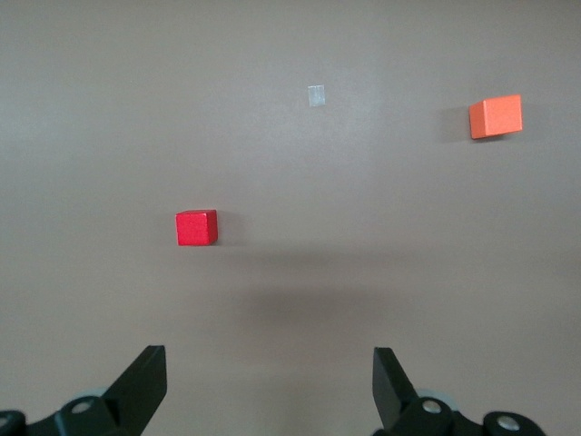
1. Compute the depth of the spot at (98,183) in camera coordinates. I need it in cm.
57.8
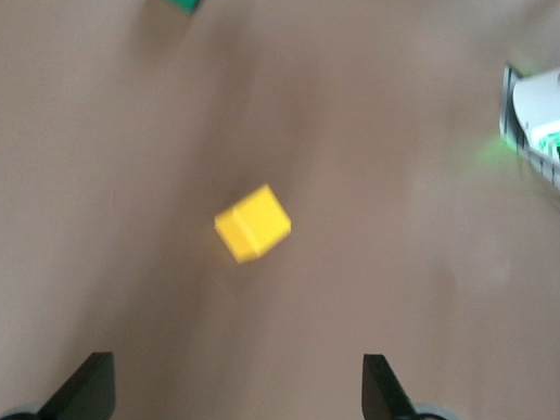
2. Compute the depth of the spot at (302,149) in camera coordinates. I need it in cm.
53.0
